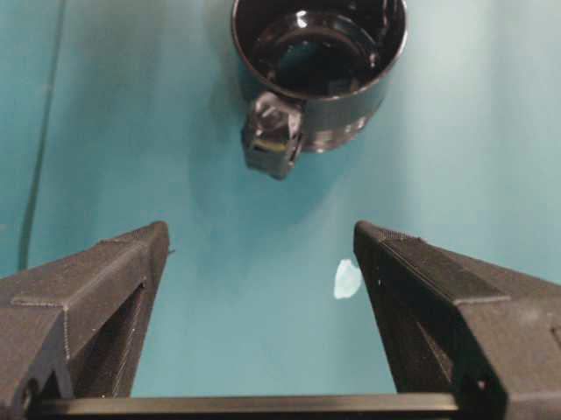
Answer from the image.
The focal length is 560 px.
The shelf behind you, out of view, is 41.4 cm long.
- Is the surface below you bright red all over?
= No, it's blue-green.
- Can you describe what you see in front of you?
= I see a blue-green surface with a dark, round, cup-like container at the top of the view, its handle pointing toward me. A small white fleck lies on the surface near my right finger. My two grey gripper fingers are open at the lower left and right, with a bar running along the bottom.
- ok so the spot at pixel x=183, y=48 and the spot at pixel x=160, y=360, which one is further away from the camera in this shot
= spot at pixel x=183, y=48
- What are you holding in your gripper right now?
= Nothing; the gripper is empty.
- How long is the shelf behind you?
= 41.4 cm
